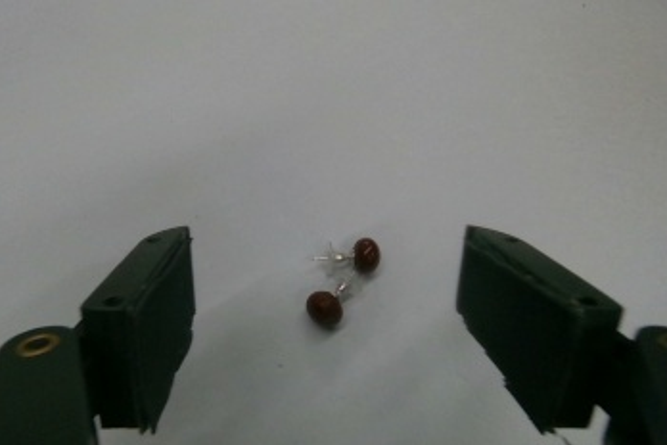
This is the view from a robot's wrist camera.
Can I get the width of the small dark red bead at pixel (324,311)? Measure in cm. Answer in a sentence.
Edge to edge, the small dark red bead at pixel (324,311) spans 1.2 centimeters.
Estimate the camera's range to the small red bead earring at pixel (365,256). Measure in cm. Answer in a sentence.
The camera is separated from the small red bead earring at pixel (365,256) by 13.7 centimeters.
